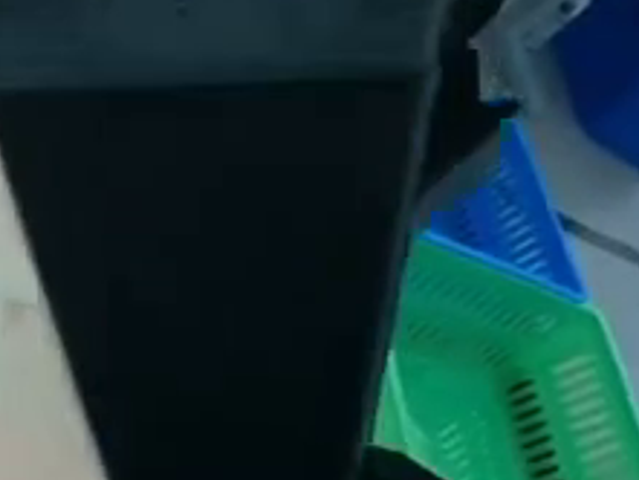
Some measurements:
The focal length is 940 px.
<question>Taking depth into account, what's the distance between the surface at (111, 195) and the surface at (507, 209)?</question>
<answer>0.426 metres</answer>
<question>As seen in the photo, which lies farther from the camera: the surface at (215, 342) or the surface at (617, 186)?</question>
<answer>The surface at (617, 186)</answer>
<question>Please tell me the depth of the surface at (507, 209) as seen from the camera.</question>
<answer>0.465 metres</answer>
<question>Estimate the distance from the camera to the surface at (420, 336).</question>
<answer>0.410 metres</answer>
